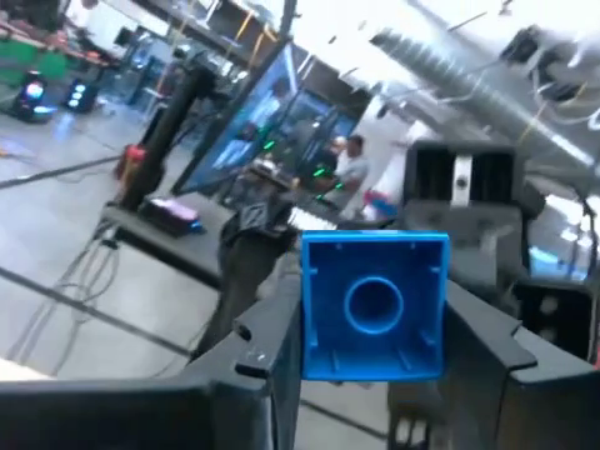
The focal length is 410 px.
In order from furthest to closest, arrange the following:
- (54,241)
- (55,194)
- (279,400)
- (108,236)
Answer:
(55,194)
(54,241)
(108,236)
(279,400)

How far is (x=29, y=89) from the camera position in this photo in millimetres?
3941

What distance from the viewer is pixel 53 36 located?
155.45 inches

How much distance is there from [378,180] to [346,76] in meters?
1.189

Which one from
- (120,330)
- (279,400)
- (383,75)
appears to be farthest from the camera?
(383,75)

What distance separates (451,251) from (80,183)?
12.785ft

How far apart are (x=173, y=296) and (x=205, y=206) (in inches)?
66.60

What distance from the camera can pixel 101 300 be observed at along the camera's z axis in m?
2.352

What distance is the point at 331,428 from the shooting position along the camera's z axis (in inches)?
89.02

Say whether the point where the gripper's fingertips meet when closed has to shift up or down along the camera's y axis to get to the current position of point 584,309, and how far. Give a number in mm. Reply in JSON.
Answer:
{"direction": "down", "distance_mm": 26}

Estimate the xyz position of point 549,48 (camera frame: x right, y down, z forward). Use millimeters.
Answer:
(2045, -1451, 3199)

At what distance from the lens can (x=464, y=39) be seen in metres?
3.670

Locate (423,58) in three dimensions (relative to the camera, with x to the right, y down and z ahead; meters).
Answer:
(1.168, -1.580, 3.778)

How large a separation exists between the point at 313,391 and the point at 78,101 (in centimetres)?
400.9

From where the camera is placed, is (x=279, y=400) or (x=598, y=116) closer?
(x=279, y=400)

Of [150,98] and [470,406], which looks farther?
[150,98]

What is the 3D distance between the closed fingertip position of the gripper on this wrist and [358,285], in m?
0.025

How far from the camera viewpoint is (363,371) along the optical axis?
85mm

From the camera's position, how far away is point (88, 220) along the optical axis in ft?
9.939

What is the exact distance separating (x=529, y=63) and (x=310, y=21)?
222.3 centimetres

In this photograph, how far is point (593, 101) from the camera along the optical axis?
11.380 feet

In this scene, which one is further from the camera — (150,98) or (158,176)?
(150,98)

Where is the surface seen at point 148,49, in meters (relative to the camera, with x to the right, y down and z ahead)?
(-1.718, -1.992, 4.674)

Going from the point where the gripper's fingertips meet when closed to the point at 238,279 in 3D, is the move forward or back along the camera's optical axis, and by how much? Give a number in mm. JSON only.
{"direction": "forward", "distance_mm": 421}

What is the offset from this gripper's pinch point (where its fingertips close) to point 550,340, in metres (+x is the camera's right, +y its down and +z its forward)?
(0.126, 0.045, 0.111)

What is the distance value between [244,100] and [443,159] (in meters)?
0.735

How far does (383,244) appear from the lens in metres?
0.088
